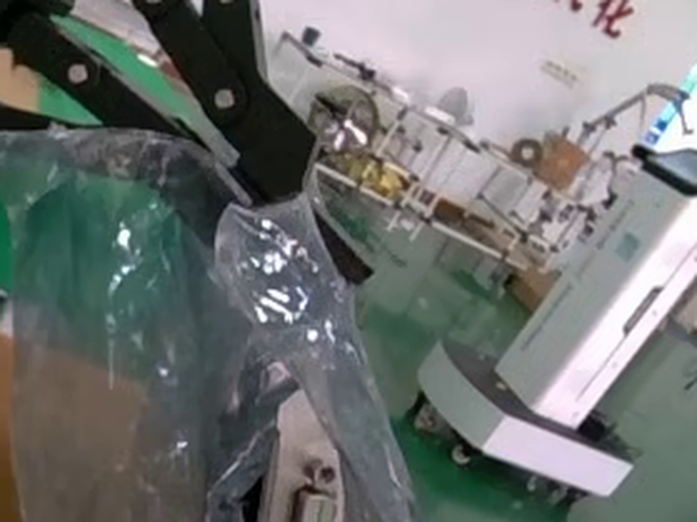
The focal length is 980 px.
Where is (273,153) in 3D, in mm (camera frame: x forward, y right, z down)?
(214, -17, -23)

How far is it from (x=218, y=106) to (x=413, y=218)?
18.010 ft

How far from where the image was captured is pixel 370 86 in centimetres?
553.7

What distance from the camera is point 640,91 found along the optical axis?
6.39 m

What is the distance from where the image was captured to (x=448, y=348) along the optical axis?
3.36 metres

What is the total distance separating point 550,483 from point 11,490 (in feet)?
10.20

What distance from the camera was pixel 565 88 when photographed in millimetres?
6218

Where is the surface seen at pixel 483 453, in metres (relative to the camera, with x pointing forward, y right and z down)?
(3.131, 0.418, 0.608)

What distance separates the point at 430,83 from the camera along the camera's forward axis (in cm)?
592.2

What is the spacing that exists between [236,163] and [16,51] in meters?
0.06

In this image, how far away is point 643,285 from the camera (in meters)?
3.12

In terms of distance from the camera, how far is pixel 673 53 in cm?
636.6

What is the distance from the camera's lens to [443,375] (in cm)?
326.8

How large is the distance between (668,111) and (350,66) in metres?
2.22

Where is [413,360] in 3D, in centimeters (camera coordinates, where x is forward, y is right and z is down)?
(395.6, 25.0, 40.1)

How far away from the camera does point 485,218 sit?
579.1 cm
